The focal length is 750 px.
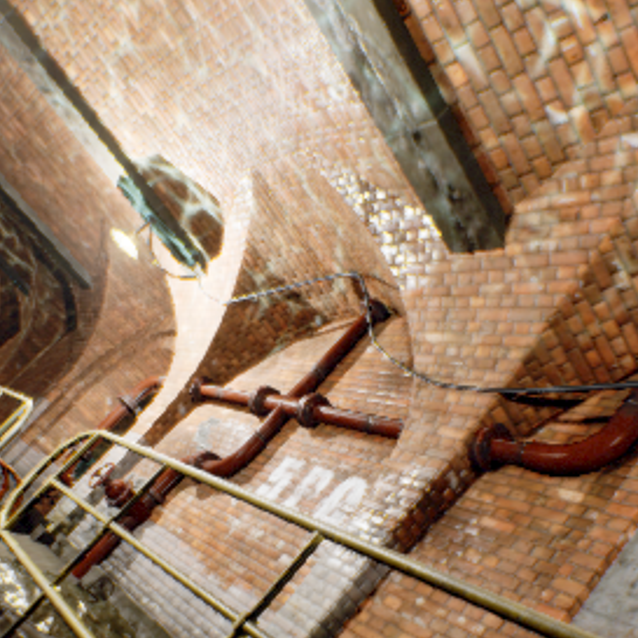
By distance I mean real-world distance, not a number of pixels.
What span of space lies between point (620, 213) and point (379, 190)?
232 centimetres

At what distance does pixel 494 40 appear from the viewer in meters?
4.92

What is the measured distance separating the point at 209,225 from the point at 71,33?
96.3 inches

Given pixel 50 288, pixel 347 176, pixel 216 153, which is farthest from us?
pixel 50 288

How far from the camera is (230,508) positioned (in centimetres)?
712

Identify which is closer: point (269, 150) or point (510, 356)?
point (510, 356)

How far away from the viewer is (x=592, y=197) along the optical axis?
507 cm

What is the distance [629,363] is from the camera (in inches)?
214

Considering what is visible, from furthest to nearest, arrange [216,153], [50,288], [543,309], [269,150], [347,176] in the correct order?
[50,288] > [216,153] > [269,150] > [347,176] > [543,309]

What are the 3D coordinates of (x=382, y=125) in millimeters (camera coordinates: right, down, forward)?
(425, -1313, 5670)

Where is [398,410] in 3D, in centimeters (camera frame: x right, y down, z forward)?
(71, 87, 683)

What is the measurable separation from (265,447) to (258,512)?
101 centimetres

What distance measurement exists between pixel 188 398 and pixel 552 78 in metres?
6.17

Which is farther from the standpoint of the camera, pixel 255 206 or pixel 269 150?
pixel 255 206

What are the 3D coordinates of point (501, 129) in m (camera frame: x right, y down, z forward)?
(1.17, -1.18, 5.26)

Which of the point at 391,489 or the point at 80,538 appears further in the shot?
the point at 80,538

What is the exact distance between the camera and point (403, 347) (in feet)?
25.3

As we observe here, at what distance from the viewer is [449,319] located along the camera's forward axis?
609cm

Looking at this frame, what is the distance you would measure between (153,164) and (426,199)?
14.2 feet

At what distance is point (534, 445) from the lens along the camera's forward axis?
5132 mm

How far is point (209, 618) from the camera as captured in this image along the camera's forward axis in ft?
19.4

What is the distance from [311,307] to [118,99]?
124 inches

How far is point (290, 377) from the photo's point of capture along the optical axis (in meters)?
8.69
